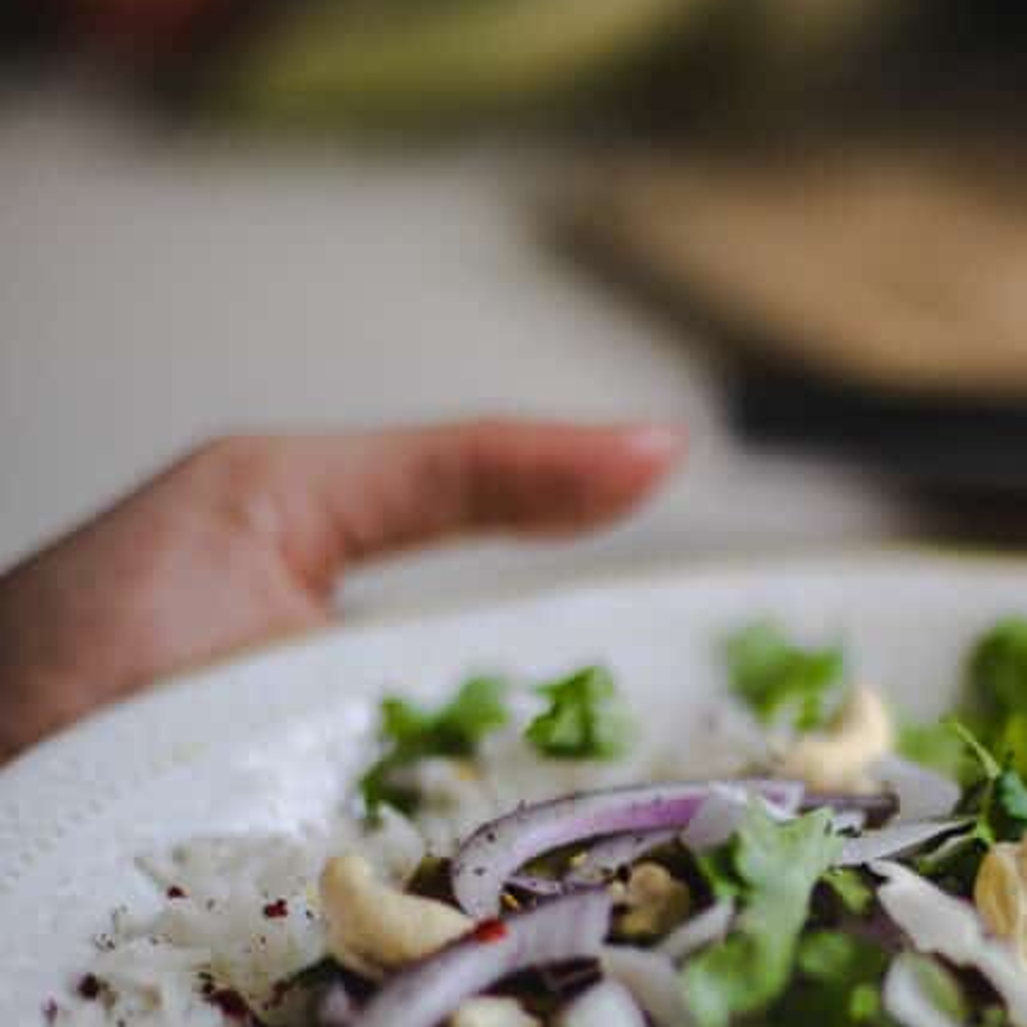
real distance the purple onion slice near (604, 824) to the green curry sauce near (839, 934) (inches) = 1.9
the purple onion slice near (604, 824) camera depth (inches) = 18.4
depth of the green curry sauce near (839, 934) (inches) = 17.2
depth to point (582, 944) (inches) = 17.2
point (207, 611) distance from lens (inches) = 21.8
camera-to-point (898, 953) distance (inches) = 17.2
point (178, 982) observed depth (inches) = 17.9
